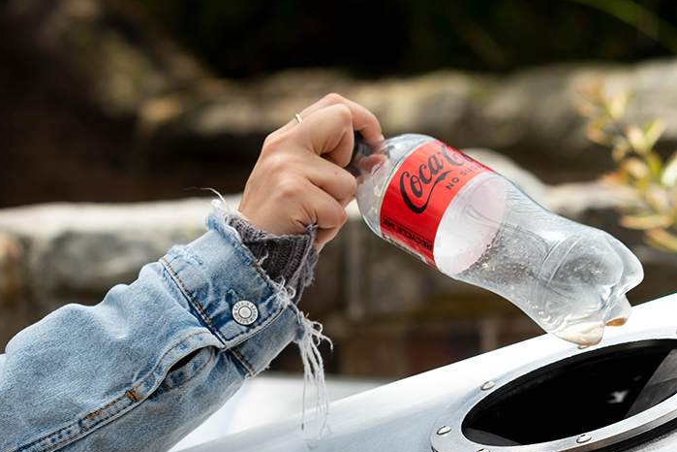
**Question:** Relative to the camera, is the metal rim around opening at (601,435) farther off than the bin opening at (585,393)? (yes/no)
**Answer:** no

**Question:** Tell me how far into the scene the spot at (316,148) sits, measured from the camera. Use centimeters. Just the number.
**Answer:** 90.4

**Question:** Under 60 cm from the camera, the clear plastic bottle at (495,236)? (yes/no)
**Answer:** no

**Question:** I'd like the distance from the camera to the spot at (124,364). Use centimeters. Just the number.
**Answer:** 83.0

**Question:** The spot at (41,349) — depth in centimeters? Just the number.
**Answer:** 83.8

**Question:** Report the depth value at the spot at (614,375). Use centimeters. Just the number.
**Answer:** 97.6

